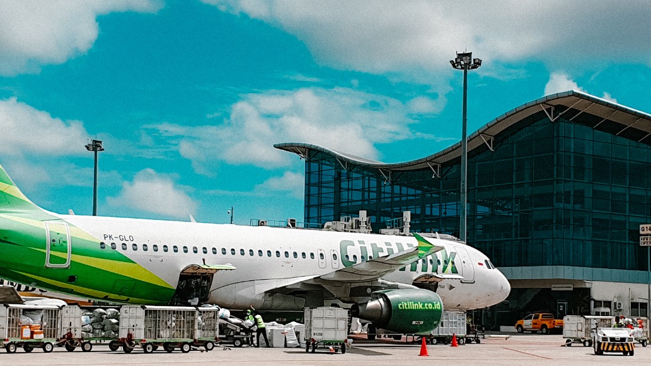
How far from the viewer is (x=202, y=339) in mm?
34943

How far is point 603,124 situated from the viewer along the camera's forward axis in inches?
3109

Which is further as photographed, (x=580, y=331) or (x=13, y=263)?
(x=580, y=331)

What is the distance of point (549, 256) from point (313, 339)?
1746 inches

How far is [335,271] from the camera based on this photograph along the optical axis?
133 feet

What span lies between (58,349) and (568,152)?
50743 mm

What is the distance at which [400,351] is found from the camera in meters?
37.9

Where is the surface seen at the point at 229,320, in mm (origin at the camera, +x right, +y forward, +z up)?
(-3983, 41096, -5736)

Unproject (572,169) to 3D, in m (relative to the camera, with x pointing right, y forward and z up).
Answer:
(19.02, 77.11, 0.94)

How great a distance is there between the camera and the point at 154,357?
30151 millimetres

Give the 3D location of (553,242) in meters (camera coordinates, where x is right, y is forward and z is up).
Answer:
(17.35, 76.10, -4.63)

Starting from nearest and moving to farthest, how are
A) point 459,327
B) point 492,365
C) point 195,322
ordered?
point 492,365
point 195,322
point 459,327

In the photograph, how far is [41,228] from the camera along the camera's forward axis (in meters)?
33.7

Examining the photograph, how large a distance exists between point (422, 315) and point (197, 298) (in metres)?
8.64

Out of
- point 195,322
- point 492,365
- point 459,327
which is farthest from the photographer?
point 459,327

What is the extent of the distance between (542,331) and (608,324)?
24.4 metres

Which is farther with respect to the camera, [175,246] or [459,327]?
[459,327]

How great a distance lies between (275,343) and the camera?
132ft

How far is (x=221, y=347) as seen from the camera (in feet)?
126

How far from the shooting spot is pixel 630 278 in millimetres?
78151

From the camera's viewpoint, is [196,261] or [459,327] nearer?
[196,261]

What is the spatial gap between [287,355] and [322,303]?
9.56 m

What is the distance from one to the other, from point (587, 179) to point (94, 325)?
51.2 metres
